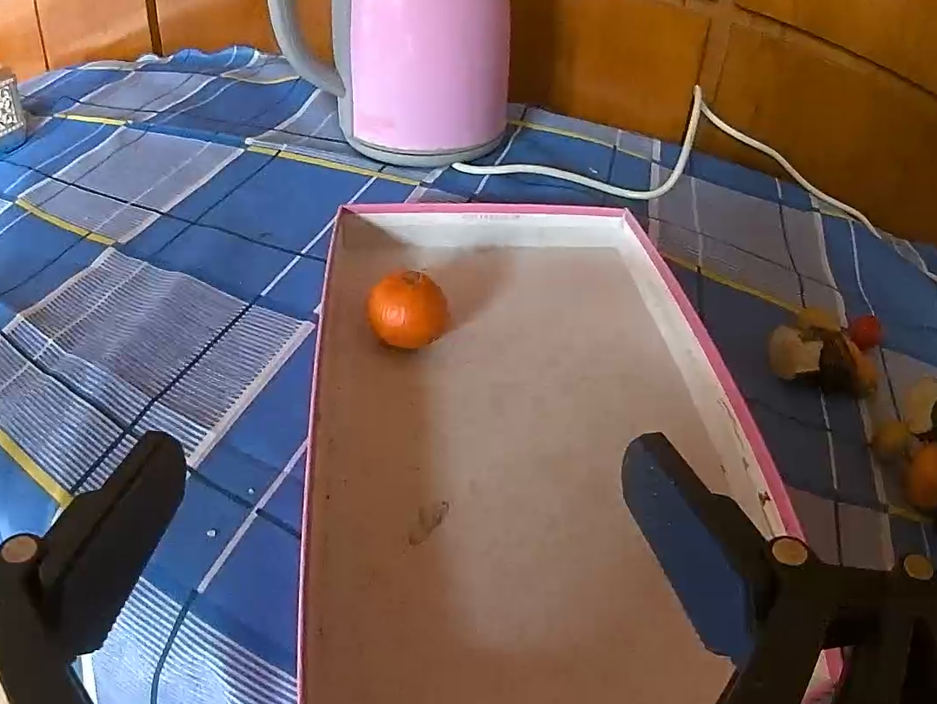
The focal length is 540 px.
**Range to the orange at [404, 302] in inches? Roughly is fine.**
approx. 10 in

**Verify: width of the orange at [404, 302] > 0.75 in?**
yes

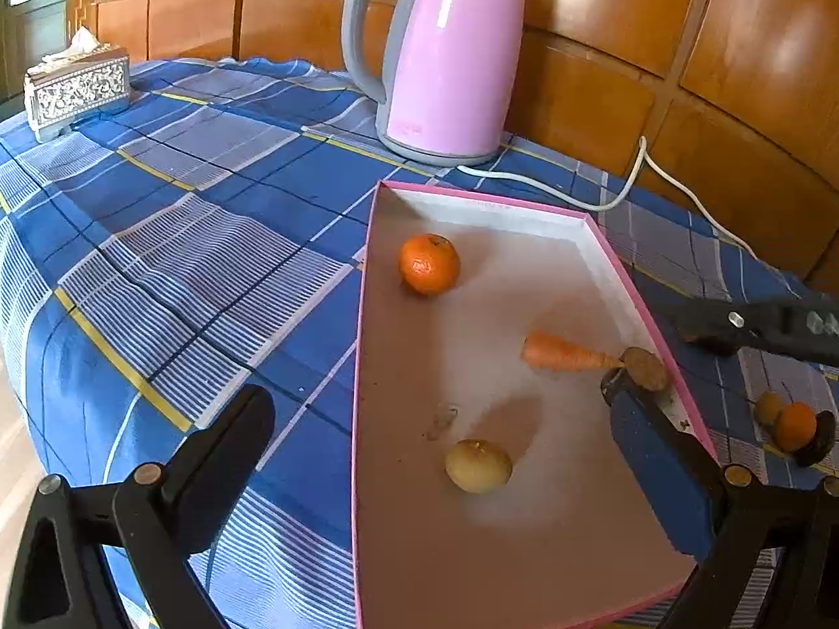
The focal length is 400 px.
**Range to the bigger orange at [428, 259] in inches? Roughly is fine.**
approx. 10 in

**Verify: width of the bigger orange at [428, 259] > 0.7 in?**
yes

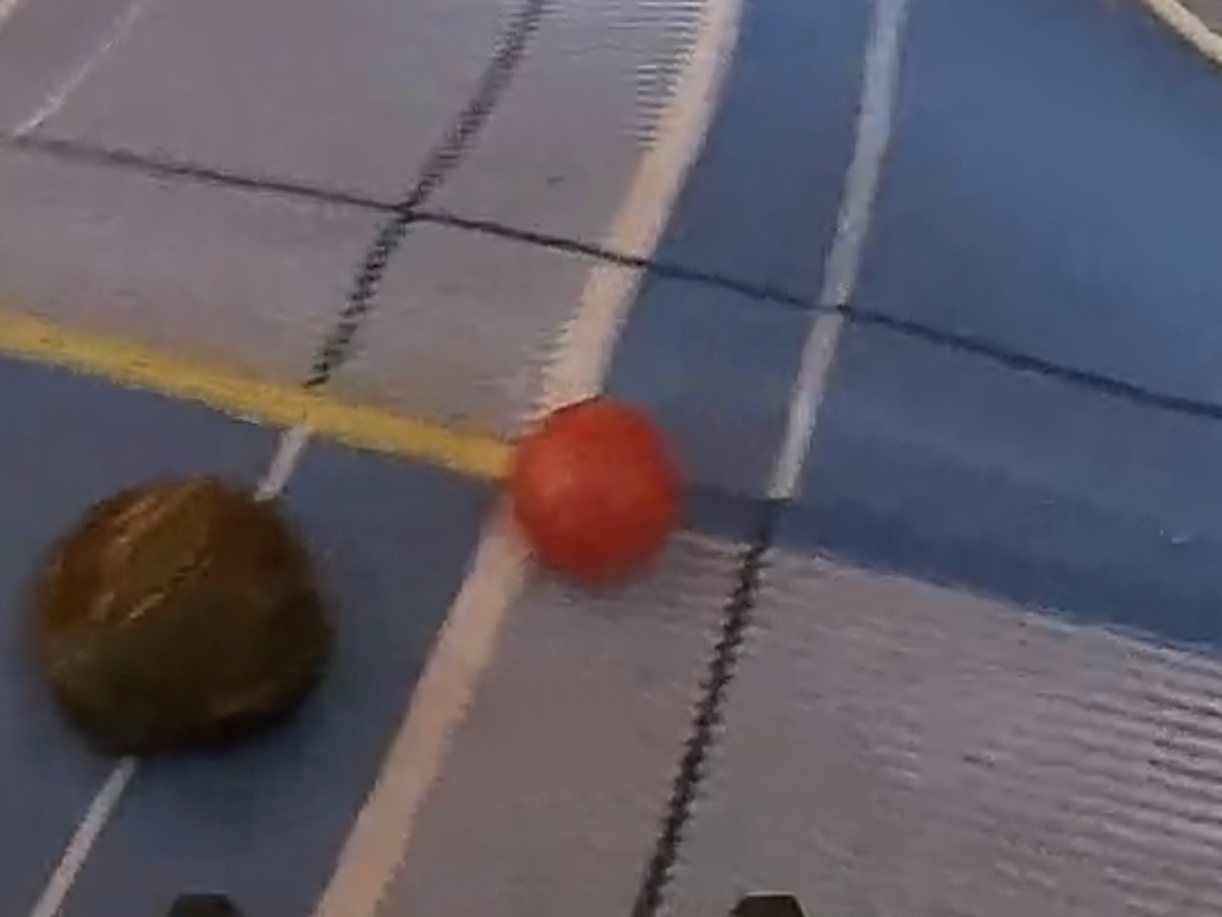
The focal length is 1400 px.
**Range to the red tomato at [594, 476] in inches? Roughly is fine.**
approx. 8 in

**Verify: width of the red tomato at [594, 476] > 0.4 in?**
yes

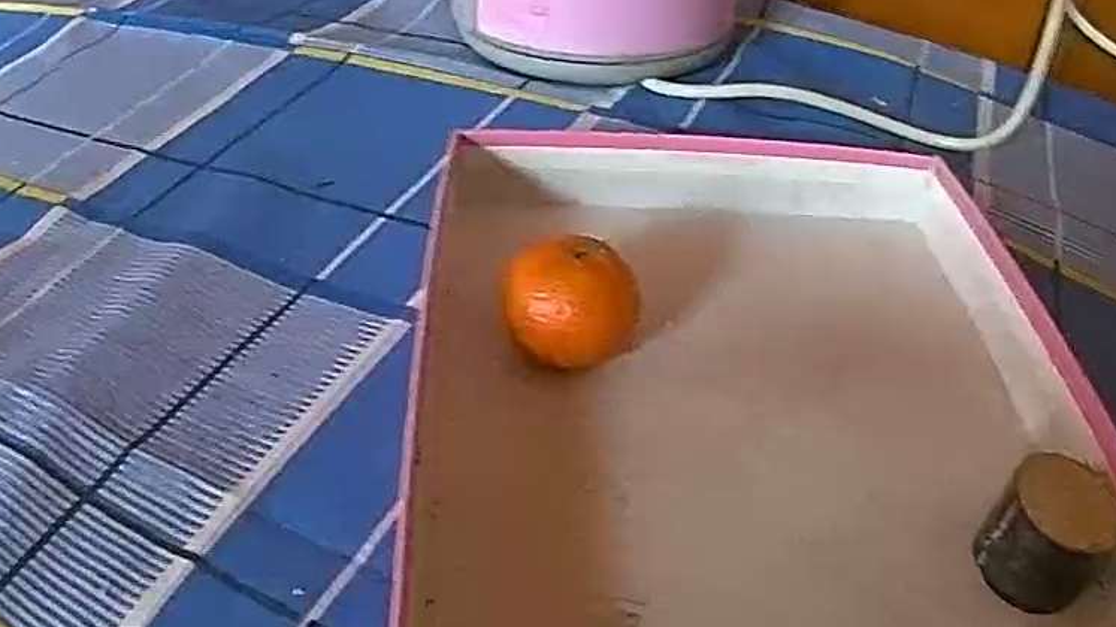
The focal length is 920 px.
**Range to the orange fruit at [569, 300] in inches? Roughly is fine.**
approx. 10 in

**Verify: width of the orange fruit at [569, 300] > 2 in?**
no

